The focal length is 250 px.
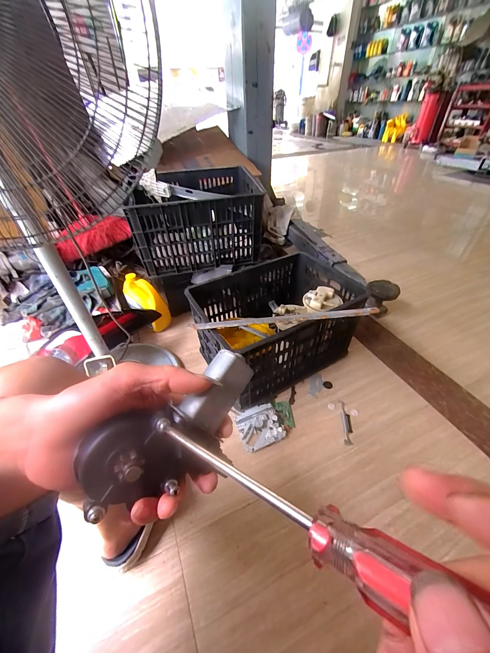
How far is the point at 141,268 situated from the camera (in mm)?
1276

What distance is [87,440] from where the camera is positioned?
170mm

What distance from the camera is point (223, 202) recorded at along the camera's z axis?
0.842 metres

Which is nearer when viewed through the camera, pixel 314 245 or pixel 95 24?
pixel 95 24

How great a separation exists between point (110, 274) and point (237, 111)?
1.083 meters

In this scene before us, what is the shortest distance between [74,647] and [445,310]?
4.976 ft

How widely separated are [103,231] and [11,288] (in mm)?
419

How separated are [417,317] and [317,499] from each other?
2.966 ft

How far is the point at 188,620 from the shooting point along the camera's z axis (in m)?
0.476

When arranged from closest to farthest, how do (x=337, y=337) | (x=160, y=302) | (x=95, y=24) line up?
(x=95, y=24) < (x=337, y=337) < (x=160, y=302)

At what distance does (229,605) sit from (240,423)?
363 millimetres

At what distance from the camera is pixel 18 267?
0.980 metres

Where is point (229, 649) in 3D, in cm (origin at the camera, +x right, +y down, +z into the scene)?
(-2.8, 58.2, 45.1)

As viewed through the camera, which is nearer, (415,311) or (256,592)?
(256,592)

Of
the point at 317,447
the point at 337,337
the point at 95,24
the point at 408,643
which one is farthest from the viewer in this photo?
the point at 337,337

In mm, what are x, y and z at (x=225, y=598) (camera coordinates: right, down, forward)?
(-39, 536, 495)

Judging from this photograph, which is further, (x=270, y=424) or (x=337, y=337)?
(x=337, y=337)

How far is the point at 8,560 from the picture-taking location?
0.851 ft

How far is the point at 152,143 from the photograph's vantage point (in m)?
0.387

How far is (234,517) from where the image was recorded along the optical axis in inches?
23.10

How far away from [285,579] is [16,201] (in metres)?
0.856

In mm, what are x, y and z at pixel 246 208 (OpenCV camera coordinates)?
(6, -423, 900)

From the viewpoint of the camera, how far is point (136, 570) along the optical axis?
527mm
